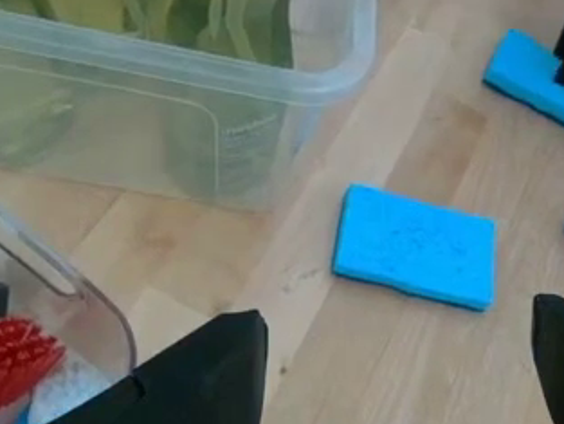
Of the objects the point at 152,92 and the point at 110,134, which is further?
the point at 110,134

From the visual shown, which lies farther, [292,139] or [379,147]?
[379,147]

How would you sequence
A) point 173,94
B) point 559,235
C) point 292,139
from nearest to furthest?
point 173,94 → point 292,139 → point 559,235

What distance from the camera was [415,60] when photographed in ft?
1.55

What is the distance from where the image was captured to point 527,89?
456 mm

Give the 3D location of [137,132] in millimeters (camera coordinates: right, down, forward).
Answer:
(-74, -41, 310)

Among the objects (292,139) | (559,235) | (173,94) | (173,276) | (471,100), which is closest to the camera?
(173,94)

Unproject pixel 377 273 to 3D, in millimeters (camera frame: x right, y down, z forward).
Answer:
(59, 38, 357)

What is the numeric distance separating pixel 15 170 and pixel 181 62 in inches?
7.12

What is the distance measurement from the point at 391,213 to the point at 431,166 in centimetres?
6.7

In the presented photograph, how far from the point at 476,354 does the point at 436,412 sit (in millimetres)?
47

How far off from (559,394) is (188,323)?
10.64 inches

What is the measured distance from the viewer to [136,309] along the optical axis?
1.114 feet

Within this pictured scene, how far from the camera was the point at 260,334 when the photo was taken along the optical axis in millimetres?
101

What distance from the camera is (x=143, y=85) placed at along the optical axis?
0.882 ft

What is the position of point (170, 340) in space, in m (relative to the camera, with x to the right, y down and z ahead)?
(-0.062, 0.072, 0.334)

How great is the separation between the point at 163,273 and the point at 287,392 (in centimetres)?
10.1

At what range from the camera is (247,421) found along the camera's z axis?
0.09 metres

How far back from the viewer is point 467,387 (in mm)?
345

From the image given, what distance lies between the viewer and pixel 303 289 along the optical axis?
0.36 m

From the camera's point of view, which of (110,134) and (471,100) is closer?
(110,134)

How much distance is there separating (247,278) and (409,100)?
198 mm

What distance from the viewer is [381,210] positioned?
0.38m
